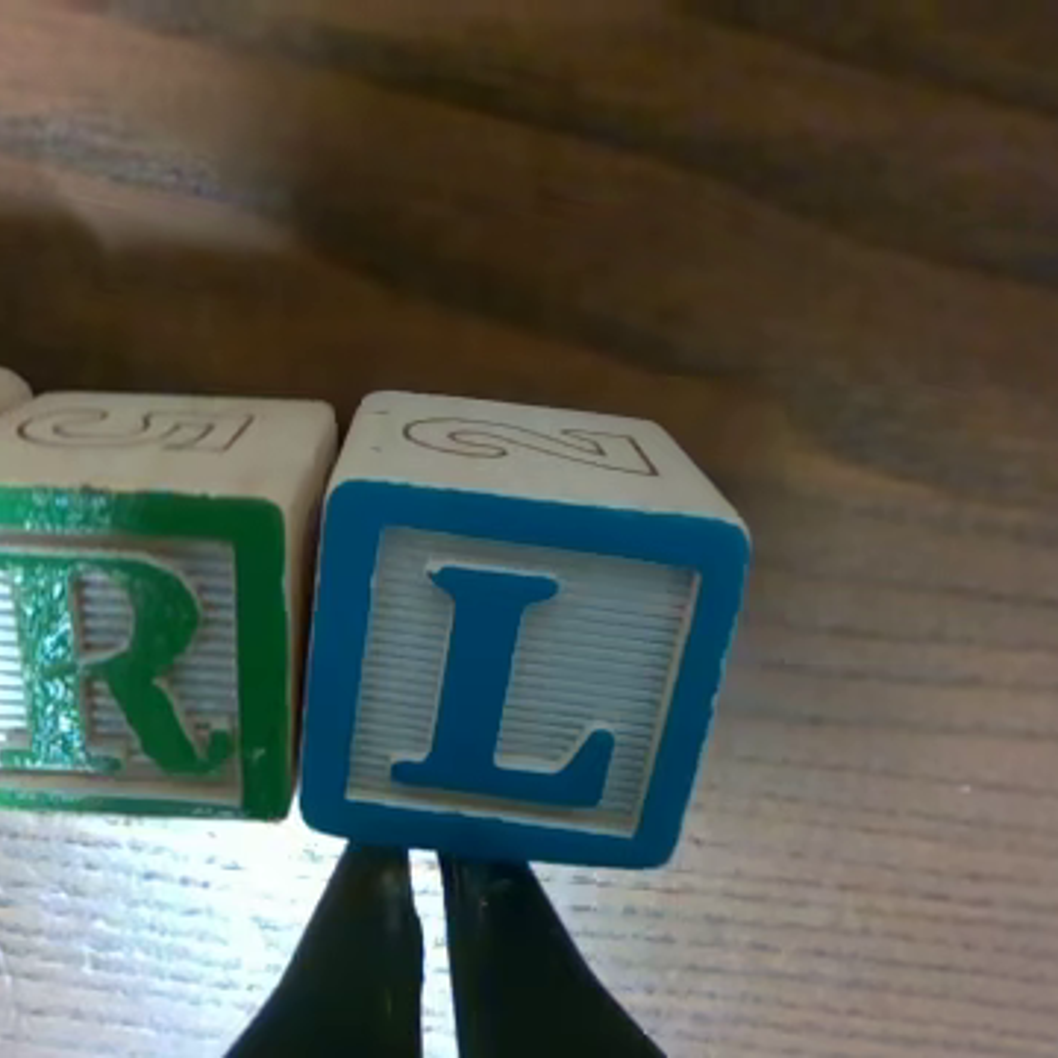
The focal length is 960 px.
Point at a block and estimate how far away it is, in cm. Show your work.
Location: (536, 542)
Edge pixels: (316, 609), (724, 657)
Span in the image = sqrt((724 - 316)^2 + (657 - 609)^2) = 411 px
Physical span: about 2.9 cm
Depth = focal length * physical span / span in the image = 960 * 2.9 / 411 = 6.8 cm
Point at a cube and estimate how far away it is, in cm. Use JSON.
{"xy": [98, 530], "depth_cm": 6.7}
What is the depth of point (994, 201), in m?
0.086
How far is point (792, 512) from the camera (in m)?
0.096
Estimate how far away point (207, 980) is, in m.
0.119
